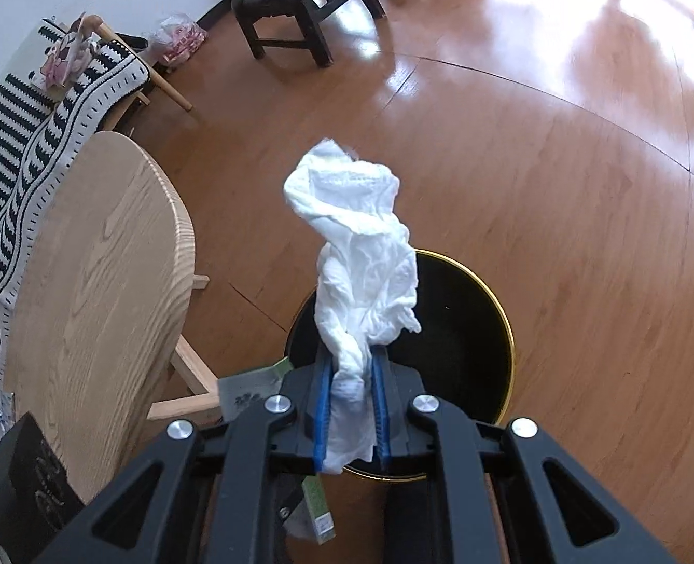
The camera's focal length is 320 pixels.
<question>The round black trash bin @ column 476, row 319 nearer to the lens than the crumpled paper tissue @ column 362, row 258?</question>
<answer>No</answer>
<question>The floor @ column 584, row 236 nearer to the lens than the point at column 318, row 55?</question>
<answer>Yes</answer>
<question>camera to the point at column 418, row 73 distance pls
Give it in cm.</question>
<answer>70.6 centimetres</answer>
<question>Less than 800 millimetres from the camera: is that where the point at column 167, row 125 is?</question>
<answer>No</answer>
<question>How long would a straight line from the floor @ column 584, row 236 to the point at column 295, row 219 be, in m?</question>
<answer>0.616 metres</answer>
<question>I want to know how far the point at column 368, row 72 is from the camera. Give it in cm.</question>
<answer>76.6 centimetres</answer>
